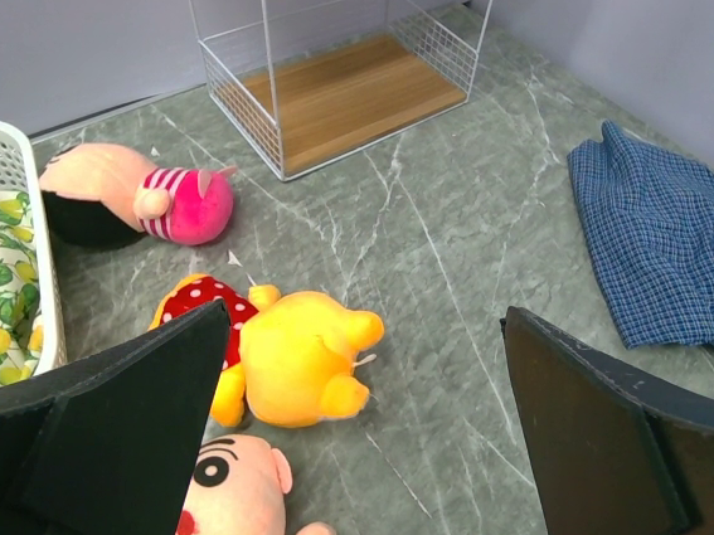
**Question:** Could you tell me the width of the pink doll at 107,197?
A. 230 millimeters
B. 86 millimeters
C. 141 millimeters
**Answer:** B

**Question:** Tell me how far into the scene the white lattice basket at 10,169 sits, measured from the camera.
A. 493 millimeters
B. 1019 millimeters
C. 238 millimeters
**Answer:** A

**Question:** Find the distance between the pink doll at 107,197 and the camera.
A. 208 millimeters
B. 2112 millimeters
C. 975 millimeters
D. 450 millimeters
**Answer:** D

